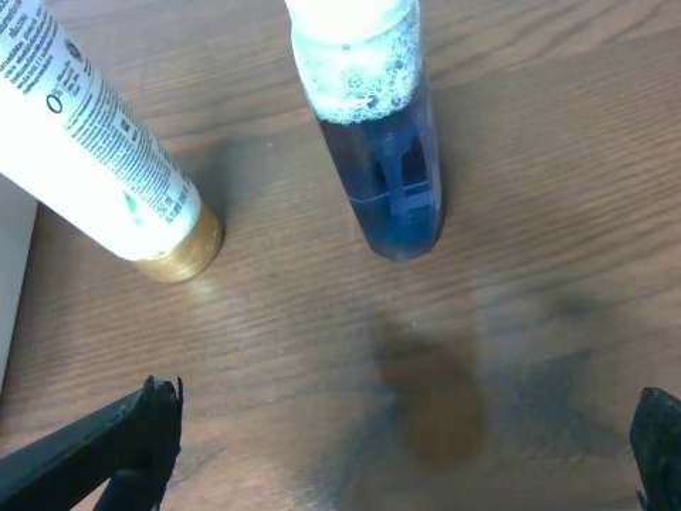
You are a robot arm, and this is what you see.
Q1. Is the blue bottle within 2 centimeters of the gripper's line of approach? Reply YES or NO.
A1. NO.

Q2. Lining up with the white tube — what's the left/right and up/down move for the gripper?
A2. 12 centimeters to the left, 4 centimeters up.

Q3. Project the fingertip-to-white tube vector onto the approach axis: how long is it?
A3. 9 centimeters.

